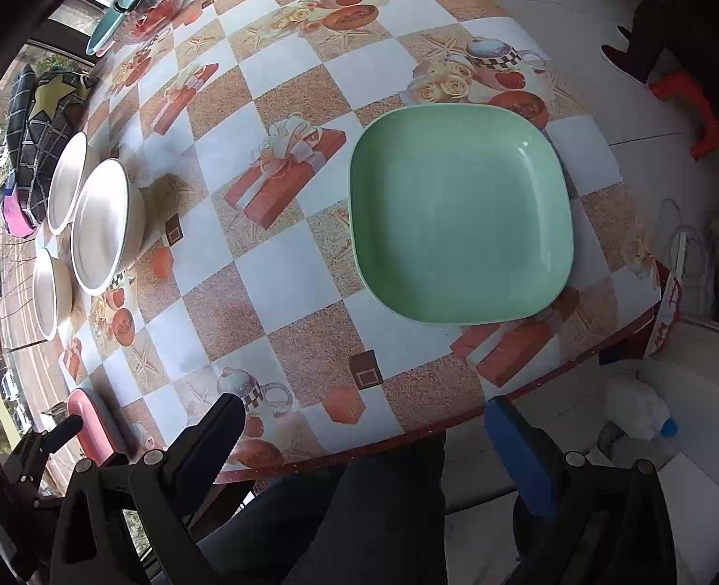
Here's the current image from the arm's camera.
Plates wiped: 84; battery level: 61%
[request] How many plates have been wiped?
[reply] 84 plates
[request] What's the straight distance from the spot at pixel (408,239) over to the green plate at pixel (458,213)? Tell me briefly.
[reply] 39 mm
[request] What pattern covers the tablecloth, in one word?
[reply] Checkered
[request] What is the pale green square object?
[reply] It is a plate with rounded corners.
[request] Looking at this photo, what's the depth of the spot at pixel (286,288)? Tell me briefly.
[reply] The camera is 198 mm from the spot at pixel (286,288).
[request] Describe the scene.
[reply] A table with a printed cloth holds a pale green square plate, with several white bowls towards the left edge. Two dark gripper fingers reach in from the bottom, and someone's legs in dark trousers are visible below the table. The floor around it is tiled, with a few items lying about on the right.
